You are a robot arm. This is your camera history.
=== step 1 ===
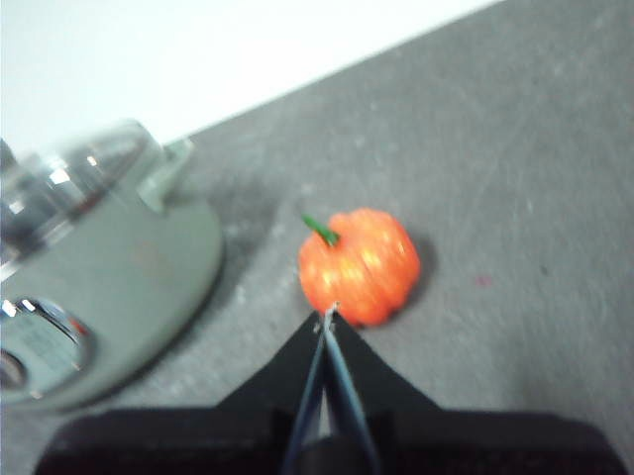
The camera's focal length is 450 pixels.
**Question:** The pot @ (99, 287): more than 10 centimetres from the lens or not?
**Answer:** Yes

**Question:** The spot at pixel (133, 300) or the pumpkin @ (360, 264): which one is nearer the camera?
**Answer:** The pumpkin @ (360, 264)

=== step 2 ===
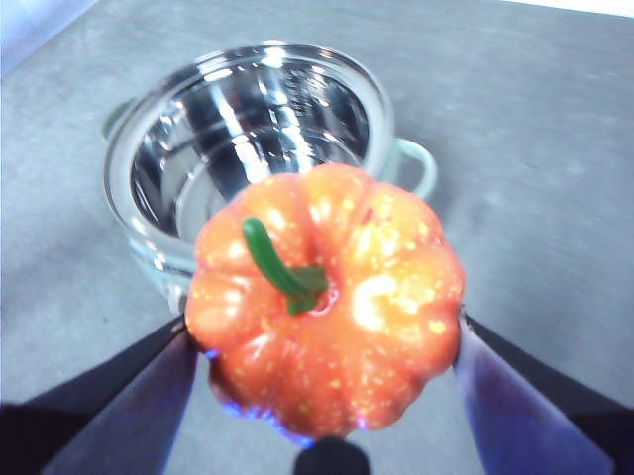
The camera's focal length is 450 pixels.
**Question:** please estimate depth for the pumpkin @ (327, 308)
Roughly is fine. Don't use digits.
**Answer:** Eleven centimetres

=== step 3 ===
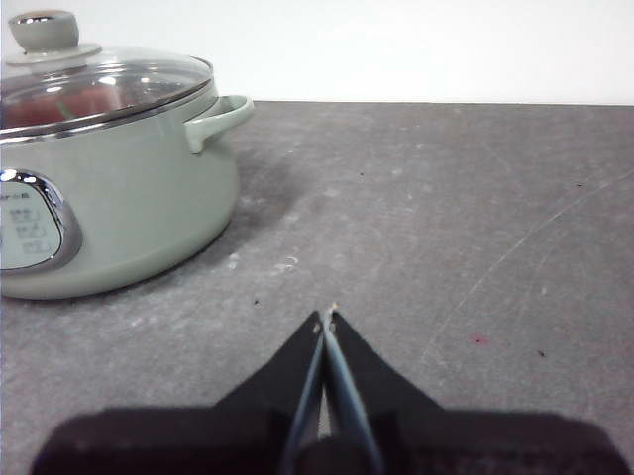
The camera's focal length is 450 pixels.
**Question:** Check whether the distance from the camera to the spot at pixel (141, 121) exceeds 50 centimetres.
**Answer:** No

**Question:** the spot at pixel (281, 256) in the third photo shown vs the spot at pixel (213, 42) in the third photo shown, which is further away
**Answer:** The spot at pixel (213, 42) in the third photo shown

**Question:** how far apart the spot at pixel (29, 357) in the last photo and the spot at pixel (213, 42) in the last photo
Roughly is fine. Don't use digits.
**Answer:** Sixty-three centimetres

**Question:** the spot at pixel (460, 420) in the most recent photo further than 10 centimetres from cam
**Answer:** No

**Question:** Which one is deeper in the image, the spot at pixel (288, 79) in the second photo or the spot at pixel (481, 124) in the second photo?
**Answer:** The spot at pixel (481, 124) in the second photo

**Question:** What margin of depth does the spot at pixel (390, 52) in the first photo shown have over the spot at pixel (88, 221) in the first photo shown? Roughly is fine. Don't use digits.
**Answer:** Thirty-nine centimetres

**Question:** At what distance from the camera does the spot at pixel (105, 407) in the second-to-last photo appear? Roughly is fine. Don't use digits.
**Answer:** Seven centimetres

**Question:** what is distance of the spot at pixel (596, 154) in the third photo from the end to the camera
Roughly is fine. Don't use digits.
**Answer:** Thirty-three centimetres

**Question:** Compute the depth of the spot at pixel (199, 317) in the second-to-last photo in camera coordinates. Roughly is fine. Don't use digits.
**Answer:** Ten centimetres

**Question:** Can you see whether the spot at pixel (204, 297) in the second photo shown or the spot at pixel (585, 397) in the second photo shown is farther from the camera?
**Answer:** The spot at pixel (204, 297) in the second photo shown

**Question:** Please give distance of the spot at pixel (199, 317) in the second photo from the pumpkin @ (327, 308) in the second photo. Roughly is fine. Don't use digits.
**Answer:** Three centimetres

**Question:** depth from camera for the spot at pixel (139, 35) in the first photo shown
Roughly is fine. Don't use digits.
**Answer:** Seventy-two centimetres

